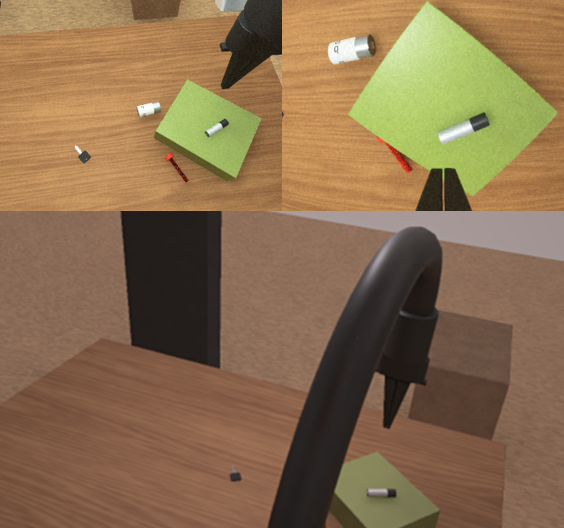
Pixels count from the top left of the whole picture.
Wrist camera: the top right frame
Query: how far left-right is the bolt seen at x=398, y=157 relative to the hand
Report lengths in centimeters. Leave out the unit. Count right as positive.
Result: -5.7
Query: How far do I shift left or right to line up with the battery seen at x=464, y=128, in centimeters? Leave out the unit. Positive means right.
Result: 2.0
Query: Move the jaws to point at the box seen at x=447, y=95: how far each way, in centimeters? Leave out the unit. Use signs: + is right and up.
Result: 0.4, 0.0
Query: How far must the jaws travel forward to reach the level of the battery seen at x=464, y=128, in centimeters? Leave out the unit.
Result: 10.8
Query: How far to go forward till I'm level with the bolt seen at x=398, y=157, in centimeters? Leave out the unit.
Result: 16.2
